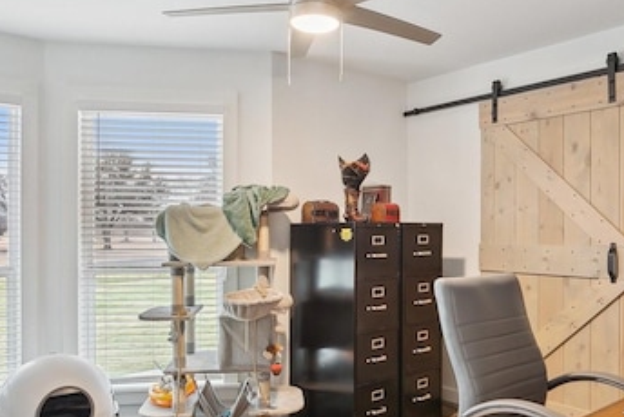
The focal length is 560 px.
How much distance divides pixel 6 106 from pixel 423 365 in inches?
120

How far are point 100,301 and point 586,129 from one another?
3.25 m

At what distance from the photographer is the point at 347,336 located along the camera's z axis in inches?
131

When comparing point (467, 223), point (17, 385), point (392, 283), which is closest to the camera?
point (17, 385)

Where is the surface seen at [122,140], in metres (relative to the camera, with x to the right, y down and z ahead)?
(-1.21, -0.43, 3.74)

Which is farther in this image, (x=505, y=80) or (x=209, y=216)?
(x=505, y=80)

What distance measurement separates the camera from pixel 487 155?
154 inches

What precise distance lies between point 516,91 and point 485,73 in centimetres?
32

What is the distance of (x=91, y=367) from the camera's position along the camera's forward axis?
3088 mm

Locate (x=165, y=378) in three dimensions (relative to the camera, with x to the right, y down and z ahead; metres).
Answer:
(-0.84, 1.00, 3.32)

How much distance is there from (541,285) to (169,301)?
8.05ft

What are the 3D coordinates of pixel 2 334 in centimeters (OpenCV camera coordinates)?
(-187, 77, 354)

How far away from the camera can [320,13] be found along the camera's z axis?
7.36 feet

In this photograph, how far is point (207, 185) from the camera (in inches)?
150

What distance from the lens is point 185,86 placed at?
3.80 metres

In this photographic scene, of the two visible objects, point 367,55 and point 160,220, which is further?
point 367,55

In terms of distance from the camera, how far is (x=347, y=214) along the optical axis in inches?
143

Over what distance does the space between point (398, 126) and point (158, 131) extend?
185 cm

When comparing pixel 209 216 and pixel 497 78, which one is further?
pixel 497 78

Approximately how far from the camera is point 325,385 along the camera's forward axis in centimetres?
347

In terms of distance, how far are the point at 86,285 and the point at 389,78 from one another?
8.73 ft

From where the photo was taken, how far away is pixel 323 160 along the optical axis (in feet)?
13.3

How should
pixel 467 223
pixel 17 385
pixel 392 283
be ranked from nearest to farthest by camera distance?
pixel 17 385 → pixel 392 283 → pixel 467 223
